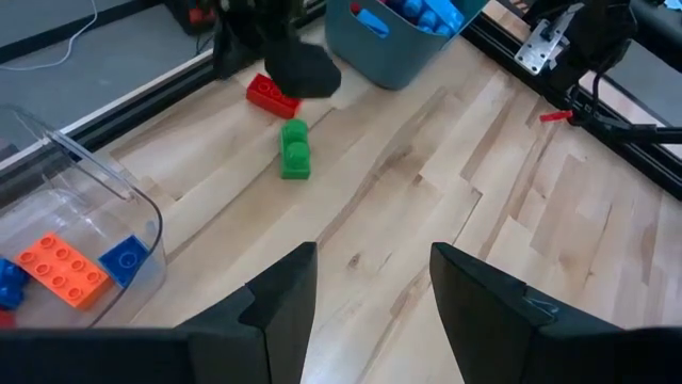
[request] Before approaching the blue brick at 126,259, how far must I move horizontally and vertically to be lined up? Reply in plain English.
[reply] The end effector points straight at the blue brick at 126,259 after shifting 20.3 cm left and 10.1 cm down.
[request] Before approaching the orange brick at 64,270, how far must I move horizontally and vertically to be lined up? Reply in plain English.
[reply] The end effector points straight at the orange brick at 64,270 after shifting 24.1 cm left and 9.9 cm down.
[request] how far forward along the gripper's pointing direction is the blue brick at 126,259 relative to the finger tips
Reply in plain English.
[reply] In the pointing direction, the distance still to close between the jaws and the blue brick at 126,259 is 16.7 cm.
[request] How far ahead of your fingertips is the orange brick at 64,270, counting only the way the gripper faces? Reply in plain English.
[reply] The remaining forward travel before the fingers are even with the orange brick at 64,270 is 14.6 cm.
